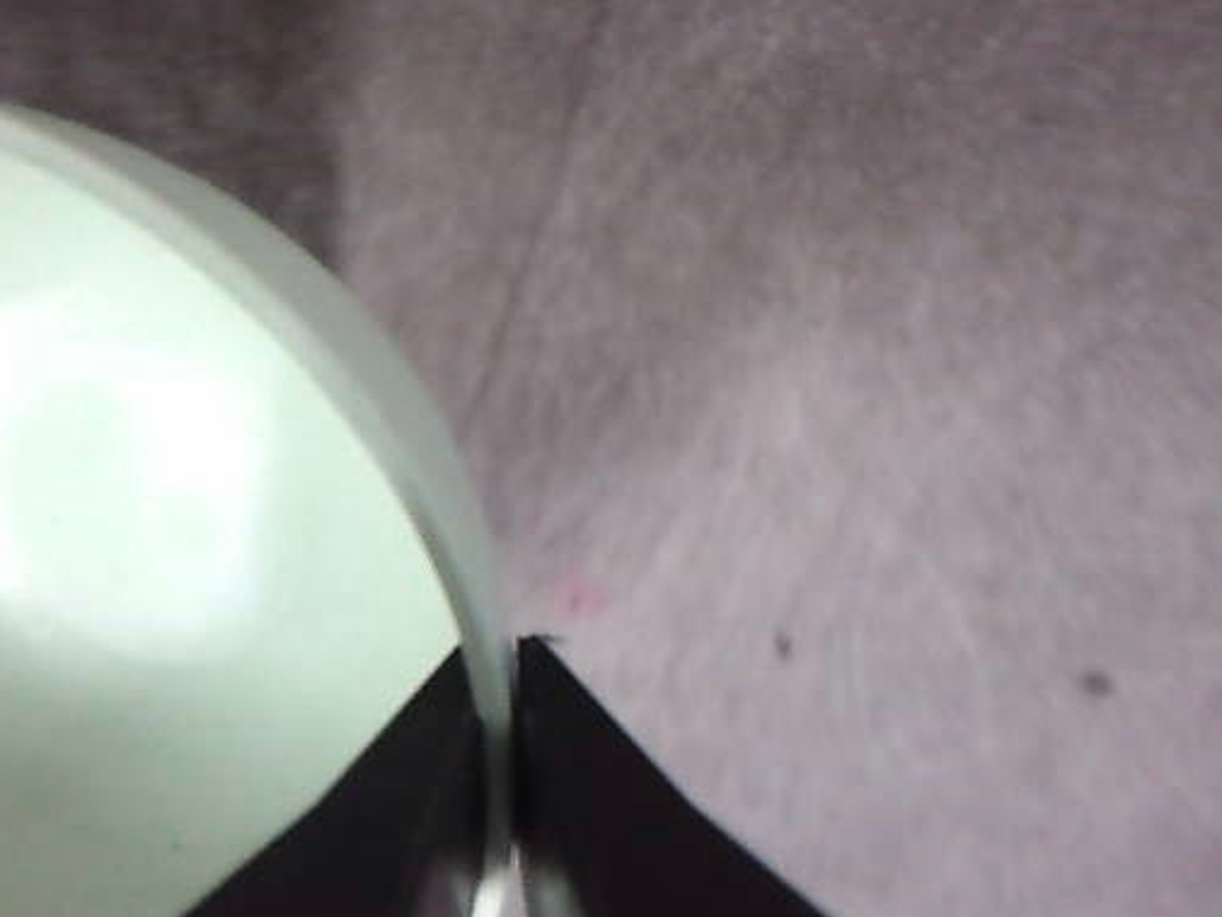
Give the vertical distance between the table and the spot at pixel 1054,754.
0.0 cm.
